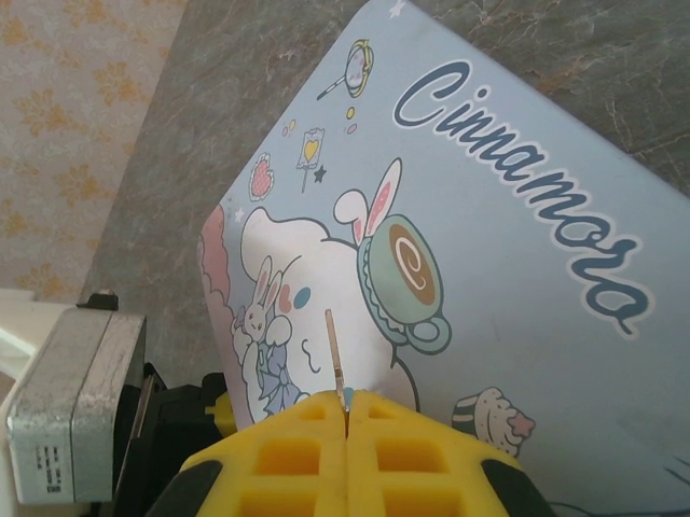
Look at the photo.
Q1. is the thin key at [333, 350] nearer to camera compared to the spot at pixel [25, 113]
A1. yes

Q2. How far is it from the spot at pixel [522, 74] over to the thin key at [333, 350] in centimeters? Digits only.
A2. 14.9

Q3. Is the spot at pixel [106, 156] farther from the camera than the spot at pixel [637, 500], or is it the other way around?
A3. spot at pixel [106, 156]

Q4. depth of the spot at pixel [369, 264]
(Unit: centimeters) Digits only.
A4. 11.4

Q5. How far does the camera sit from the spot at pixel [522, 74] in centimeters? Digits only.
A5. 18.3

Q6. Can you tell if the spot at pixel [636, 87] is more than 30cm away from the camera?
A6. no

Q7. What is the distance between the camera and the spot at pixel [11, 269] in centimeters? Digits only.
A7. 52.8

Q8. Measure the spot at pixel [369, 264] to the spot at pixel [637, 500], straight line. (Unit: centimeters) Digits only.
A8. 7.2

